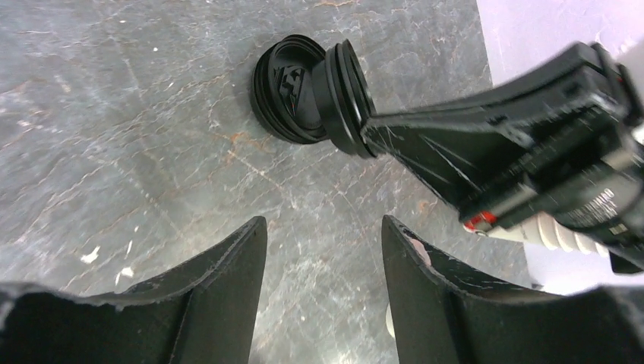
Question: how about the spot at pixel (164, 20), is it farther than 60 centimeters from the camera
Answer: no

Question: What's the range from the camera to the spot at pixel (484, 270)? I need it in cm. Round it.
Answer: ~52 centimeters

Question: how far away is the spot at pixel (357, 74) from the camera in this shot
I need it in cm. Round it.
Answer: ~23 centimeters

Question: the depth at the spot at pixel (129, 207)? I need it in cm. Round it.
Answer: ~23 centimeters

